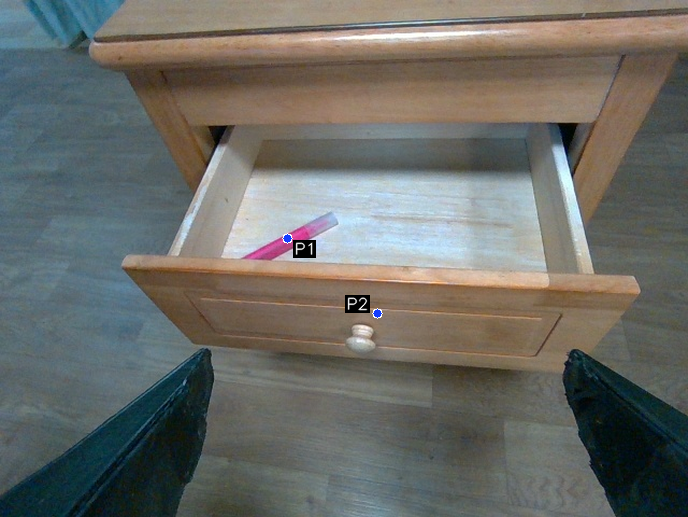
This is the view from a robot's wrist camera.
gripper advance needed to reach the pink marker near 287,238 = 32.4 cm
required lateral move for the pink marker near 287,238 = left
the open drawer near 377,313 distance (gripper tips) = 23.1 cm
